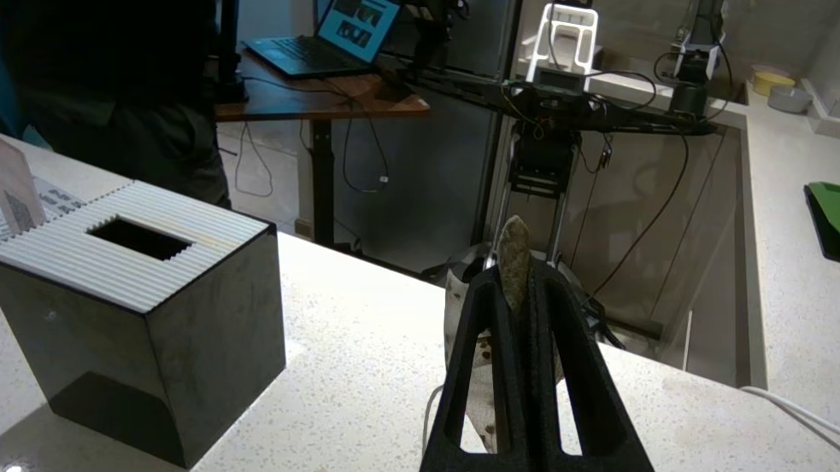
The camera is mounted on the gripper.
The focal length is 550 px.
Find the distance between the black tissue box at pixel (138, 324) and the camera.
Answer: 13.3 inches.
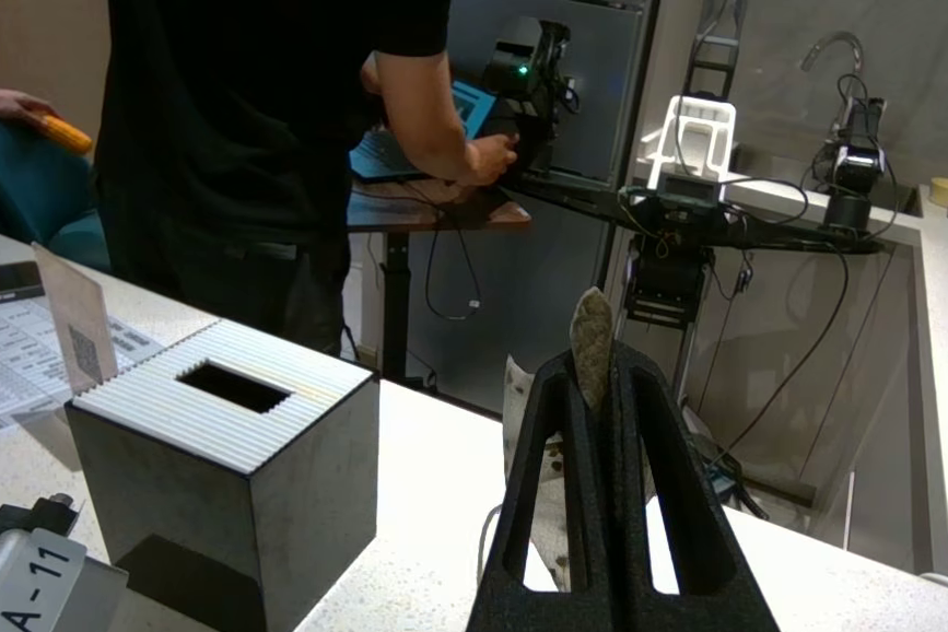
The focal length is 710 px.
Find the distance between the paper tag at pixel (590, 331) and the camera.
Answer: 4.8 inches.
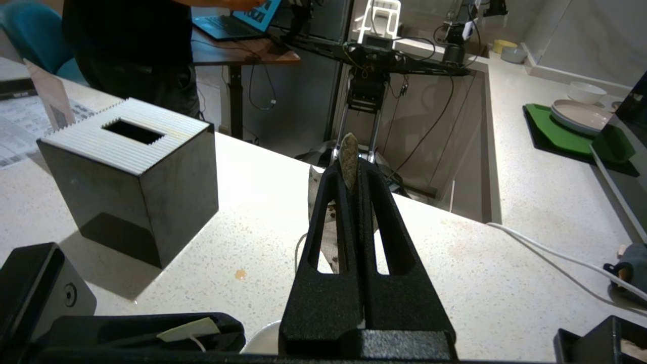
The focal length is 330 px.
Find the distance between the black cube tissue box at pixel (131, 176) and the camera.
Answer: 13.1 inches.
